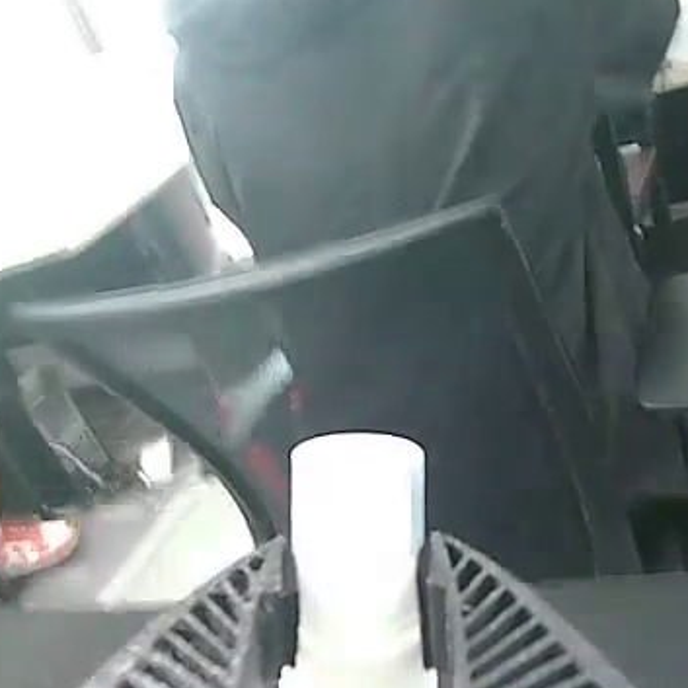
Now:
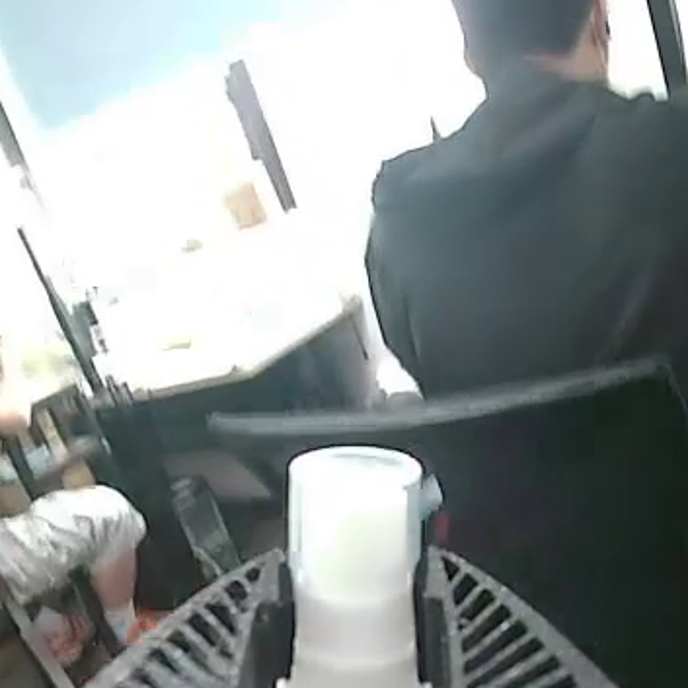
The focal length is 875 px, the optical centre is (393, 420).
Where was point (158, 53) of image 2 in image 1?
out of view
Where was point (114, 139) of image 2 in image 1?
out of view
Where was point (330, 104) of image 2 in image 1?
out of view
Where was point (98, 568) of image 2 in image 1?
out of view
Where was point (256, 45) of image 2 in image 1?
out of view
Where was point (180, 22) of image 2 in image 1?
out of view
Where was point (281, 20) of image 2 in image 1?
out of view
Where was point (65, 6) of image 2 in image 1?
out of view
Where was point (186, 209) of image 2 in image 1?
out of view
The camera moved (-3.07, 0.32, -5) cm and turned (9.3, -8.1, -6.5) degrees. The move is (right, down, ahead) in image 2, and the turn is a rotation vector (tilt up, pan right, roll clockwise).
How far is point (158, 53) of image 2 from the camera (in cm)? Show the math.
Same point in image 1: out of view, so can't triangulate
Depth ≈ 224.7 cm
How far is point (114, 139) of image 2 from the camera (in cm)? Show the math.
Same point in image 1: out of view, so can't triangulate
Depth ≈ 241.3 cm
